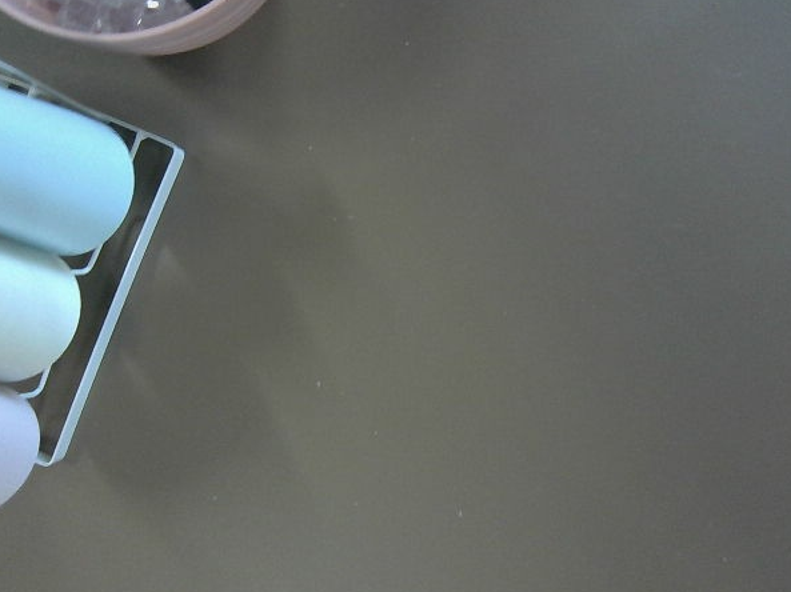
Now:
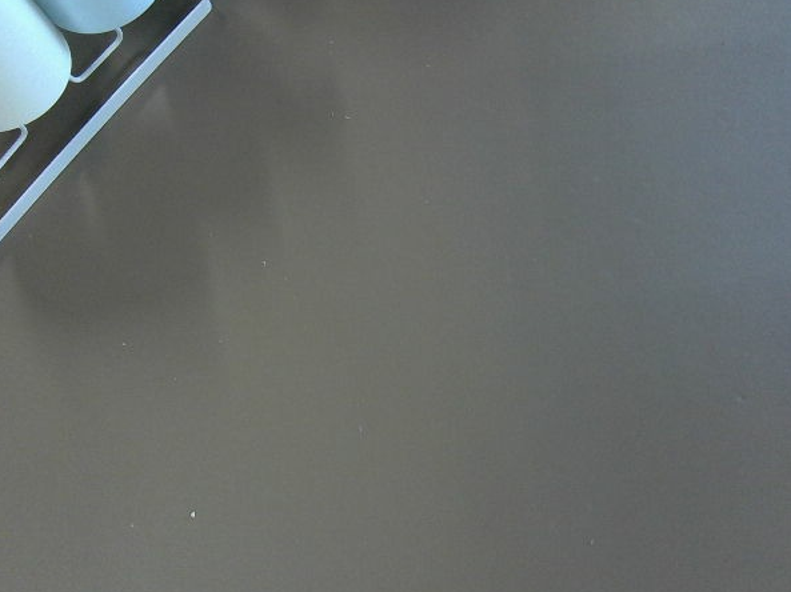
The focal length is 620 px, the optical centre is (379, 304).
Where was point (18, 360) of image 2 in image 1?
[124, 539]
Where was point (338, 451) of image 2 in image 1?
[441, 539]
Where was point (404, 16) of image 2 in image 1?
[372, 95]
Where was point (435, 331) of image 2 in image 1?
[499, 399]
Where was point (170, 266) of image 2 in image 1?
[229, 413]
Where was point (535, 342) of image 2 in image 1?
[602, 379]
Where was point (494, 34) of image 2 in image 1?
[467, 81]
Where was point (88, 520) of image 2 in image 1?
out of view
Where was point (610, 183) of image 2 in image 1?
[633, 195]
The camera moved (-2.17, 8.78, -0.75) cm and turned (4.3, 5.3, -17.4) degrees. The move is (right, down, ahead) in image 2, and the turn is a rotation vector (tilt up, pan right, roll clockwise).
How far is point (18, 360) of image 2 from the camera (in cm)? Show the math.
In image 1: (124, 539)
Lens distortion: small
Without the rotation = (124, 539) rotated by (-4.3, -5.3, 17.4) degrees = (-25, 502)
Disparity in y = 502 - 360 = 142 px
Pixels from centre = 502 - 304 = 198 px
Depth = (focal length × move down - pixels from centre × move ahead) / disparity = (620 × 8.78 - 198 × (-0.75)) / 142 = (5443.6 - (-148.5)) / 142 = 5592.1 / 142 = 39.4 cm
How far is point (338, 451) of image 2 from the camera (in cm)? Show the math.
In image 1: (441, 539)
Lens distortion: small
Without the rotation = (441, 539) rotated by (-4.3, -5.3, 17.4) degrees = (303, 593)
Disparity in y = 593 - 451 = 142 px
Pixels from centre = 593 - 304 = 289 px
Depth = (focal length × move down - pixels from centre × move ahead) / disparity = (620 × 8.78 - 289 × (-0.75)) / 142 = (5443.6 - (-216.75)) / 142 = 5660.35 / 142 = 39.9 cm
